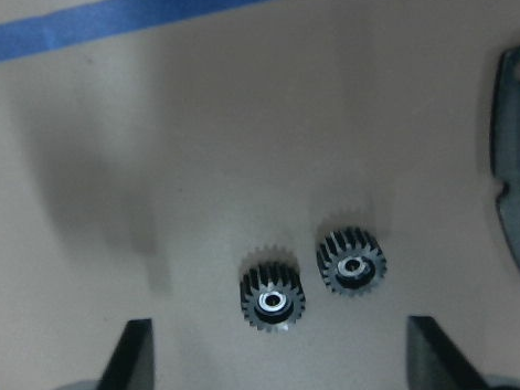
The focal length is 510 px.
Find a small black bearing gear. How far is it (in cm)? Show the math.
Location: (273, 299)
Endpoints: (273, 262), (273, 330)
Apparent size = 330 - 262 = 68 px
Actual size ≈ 2.3 cm
Distance = focal length × actual size / apparent size = 510 × 2.3 / 68 = 17.2 cm
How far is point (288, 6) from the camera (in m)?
0.145
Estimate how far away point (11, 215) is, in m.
0.164
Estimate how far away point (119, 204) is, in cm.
16.5
